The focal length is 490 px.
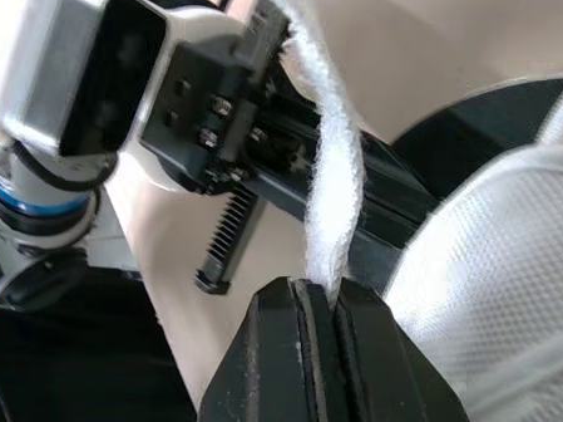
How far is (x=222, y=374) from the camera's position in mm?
67

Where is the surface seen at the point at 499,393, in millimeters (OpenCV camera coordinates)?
(37, 31, 82)

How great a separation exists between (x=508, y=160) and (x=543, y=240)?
1.9 cm

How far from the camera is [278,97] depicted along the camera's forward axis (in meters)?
0.153

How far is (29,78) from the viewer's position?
111mm

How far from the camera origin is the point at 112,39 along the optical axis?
0.380ft

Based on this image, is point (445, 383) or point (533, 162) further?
point (533, 162)

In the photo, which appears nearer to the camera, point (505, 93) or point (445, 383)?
point (445, 383)

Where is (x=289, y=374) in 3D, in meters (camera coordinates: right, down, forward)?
(0.001, 0.021, 0.062)

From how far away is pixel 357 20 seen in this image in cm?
21.3

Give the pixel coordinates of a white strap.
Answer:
(325, 178)

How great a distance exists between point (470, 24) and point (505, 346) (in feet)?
0.401

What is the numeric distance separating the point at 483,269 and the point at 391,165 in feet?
0.155

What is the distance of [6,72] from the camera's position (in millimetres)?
110

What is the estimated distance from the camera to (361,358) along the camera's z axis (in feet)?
0.212

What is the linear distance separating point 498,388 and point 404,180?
2.42 inches

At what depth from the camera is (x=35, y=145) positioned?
4.60 inches
